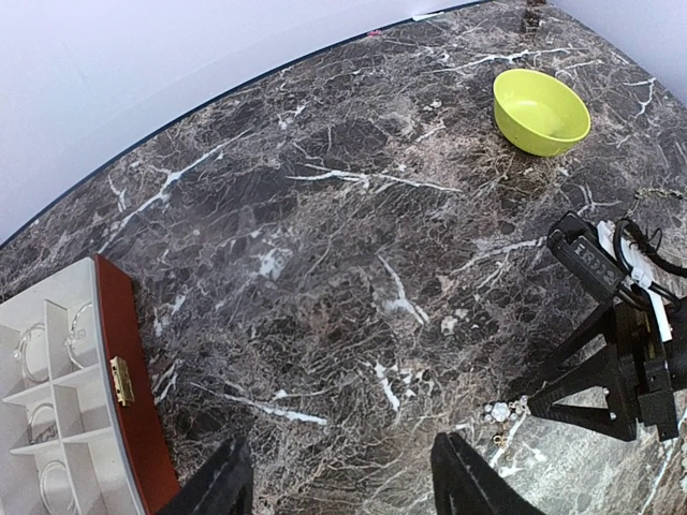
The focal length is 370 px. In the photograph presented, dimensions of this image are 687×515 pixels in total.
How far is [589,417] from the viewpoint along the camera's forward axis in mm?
184

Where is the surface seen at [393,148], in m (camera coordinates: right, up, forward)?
(0.060, 0.114, 0.366)

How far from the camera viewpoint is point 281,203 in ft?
1.135

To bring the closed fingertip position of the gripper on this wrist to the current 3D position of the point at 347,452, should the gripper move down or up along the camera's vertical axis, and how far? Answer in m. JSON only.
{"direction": "down", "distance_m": 0.090}

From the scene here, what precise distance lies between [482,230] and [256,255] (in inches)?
8.15

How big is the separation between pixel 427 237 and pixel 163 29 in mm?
368

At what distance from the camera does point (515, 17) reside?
1.590ft

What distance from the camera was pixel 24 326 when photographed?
29.5 cm

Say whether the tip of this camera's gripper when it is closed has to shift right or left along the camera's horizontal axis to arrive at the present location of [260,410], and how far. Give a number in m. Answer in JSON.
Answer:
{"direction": "left", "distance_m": 0.061}

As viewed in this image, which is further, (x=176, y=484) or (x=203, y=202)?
(x=203, y=202)

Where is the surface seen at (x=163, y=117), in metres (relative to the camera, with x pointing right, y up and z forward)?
(-0.225, 0.186, 0.425)

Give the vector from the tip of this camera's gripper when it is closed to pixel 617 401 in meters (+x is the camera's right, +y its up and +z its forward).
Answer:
(0.160, -0.028, 0.064)

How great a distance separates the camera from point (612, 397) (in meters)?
0.161

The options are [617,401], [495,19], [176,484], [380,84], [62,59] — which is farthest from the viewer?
[495,19]

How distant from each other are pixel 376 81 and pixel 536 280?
0.295 meters

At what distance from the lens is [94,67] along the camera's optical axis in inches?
12.37

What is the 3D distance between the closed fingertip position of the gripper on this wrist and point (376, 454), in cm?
18.2

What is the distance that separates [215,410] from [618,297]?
0.292 meters

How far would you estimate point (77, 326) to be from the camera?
0.981ft

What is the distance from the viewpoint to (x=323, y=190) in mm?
349

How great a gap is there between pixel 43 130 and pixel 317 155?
335 mm

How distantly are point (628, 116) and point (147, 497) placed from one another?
2.232ft

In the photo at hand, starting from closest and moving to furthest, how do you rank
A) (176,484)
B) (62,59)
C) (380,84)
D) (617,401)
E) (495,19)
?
(617,401) → (176,484) → (62,59) → (380,84) → (495,19)

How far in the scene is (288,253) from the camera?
32.3 centimetres

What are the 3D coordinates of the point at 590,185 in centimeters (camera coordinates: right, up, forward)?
(28.2, 8.1, 33.3)

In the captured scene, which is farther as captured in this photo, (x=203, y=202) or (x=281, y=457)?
(x=203, y=202)
